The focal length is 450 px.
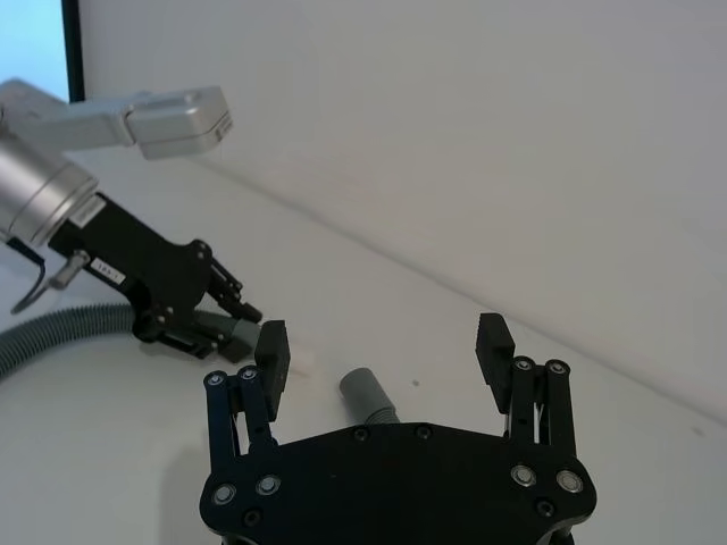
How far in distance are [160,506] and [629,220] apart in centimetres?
37.6

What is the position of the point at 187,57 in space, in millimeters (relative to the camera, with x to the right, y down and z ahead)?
(-198, -240, 494)

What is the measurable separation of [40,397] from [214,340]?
0.352 feet

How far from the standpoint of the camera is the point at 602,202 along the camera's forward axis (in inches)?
13.86

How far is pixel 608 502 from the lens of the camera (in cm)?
30.6

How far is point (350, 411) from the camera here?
0.319 metres

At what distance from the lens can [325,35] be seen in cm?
40.6

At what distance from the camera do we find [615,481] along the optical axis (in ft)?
1.051

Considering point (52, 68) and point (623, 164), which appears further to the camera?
point (52, 68)

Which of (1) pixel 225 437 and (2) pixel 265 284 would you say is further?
(2) pixel 265 284

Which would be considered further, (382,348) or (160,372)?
(382,348)

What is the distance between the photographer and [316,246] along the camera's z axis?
0.470 metres

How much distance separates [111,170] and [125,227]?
0.275m

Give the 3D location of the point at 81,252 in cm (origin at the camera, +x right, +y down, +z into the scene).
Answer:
(-16.3, -1.1, 25.3)

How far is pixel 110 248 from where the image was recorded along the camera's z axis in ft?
0.859

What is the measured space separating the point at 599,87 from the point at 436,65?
0.126 meters

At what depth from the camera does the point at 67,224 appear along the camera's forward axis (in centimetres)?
24.1

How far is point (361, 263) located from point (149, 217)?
21.9cm

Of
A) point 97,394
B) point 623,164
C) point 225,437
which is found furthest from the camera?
point 623,164

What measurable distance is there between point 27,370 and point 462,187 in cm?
35.9

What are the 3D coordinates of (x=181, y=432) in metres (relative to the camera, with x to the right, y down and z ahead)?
(-0.115, 0.100, 0.277)

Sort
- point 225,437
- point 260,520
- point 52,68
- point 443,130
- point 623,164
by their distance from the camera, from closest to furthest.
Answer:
point 260,520
point 225,437
point 623,164
point 443,130
point 52,68

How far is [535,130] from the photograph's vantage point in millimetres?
353
